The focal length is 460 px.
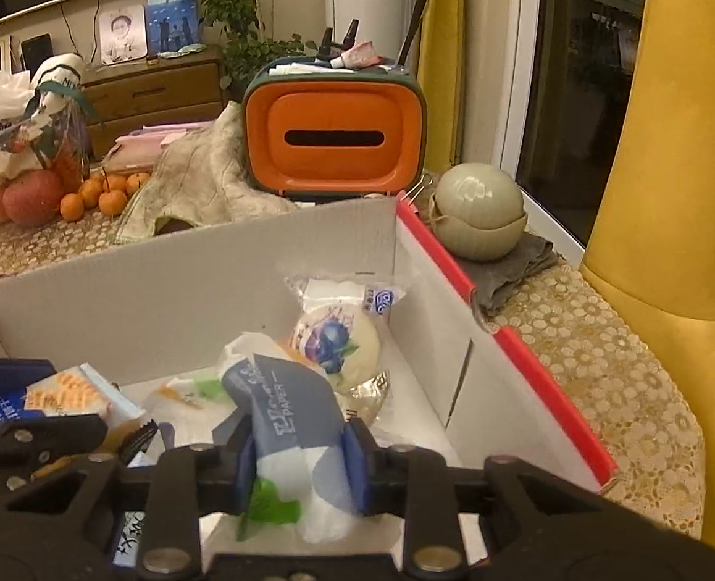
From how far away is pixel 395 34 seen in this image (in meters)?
1.395

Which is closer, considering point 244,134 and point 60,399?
point 60,399

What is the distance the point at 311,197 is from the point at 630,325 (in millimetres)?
352

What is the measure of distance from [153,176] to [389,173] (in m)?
0.269

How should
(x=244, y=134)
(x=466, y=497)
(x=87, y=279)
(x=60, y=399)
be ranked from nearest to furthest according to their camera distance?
(x=466, y=497)
(x=60, y=399)
(x=87, y=279)
(x=244, y=134)

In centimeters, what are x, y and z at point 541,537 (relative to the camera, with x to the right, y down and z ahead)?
(2.9, 3.7, 5.9)

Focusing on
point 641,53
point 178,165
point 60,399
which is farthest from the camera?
point 178,165

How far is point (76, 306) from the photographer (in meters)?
0.243

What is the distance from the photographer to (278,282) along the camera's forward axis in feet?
0.956

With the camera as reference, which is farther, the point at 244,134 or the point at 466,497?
the point at 244,134

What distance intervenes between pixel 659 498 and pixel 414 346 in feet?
0.675

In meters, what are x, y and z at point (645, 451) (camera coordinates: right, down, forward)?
(0.208, 0.108, 0.265)

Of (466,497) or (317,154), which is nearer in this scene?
(466,497)

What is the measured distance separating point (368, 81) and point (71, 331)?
347mm

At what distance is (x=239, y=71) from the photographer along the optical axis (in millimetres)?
1432

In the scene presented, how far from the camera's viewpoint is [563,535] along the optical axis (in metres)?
0.059

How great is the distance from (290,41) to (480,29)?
2.350 feet

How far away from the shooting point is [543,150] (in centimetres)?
154.5

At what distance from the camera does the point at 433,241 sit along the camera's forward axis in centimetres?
25.0

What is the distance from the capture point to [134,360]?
28.3 centimetres

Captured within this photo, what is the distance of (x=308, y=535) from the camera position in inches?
3.83

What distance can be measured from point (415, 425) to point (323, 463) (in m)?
0.185

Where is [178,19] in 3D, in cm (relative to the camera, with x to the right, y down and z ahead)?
(-67.8, -110.7, 151.3)
